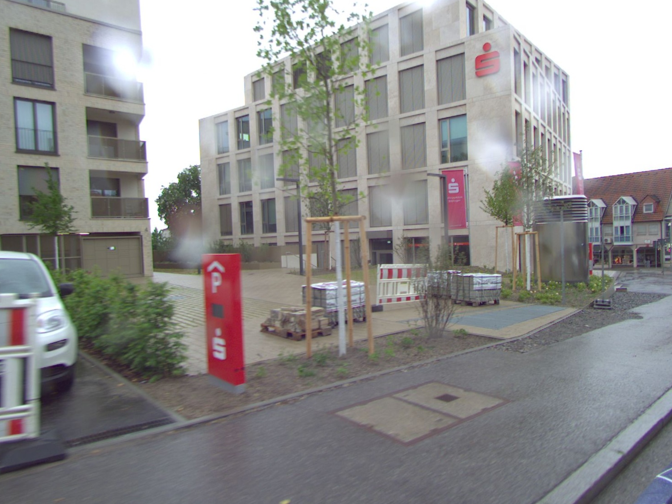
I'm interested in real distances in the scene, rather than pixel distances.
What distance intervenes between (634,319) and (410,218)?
22.1 metres

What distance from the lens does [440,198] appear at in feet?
99.6

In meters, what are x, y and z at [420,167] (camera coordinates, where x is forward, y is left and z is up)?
(31.04, -5.65, 5.52)

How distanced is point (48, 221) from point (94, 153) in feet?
12.3

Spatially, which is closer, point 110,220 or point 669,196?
point 110,220

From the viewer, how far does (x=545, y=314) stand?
35.1 ft

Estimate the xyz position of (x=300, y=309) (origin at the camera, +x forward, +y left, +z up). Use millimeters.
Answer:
(8186, 664, -1008)

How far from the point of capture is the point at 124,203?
78.6 feet

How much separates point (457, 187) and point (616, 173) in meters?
60.7

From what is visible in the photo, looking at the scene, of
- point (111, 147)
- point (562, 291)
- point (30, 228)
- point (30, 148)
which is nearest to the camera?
point (562, 291)

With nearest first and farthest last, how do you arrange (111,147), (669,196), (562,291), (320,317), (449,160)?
(320,317), (562,291), (111,147), (449,160), (669,196)

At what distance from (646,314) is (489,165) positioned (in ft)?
61.9

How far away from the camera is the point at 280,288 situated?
16.3m

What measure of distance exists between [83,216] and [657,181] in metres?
73.2

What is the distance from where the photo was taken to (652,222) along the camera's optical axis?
64.0 meters

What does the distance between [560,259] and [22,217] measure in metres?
21.9

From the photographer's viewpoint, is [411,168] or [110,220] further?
[411,168]

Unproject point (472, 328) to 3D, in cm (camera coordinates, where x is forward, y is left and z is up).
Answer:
(847, -249, -135)

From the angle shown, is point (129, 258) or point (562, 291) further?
point (129, 258)

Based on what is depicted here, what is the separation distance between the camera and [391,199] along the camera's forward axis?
3266 cm

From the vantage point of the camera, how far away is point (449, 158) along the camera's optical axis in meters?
30.1

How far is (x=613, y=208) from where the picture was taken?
68.6 meters

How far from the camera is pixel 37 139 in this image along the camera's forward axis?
19619 mm
